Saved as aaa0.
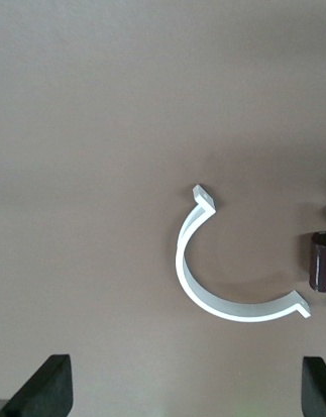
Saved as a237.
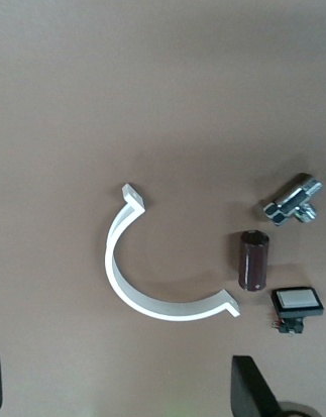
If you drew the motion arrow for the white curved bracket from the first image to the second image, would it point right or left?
left
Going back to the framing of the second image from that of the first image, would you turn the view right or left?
right
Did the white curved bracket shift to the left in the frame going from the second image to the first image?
no
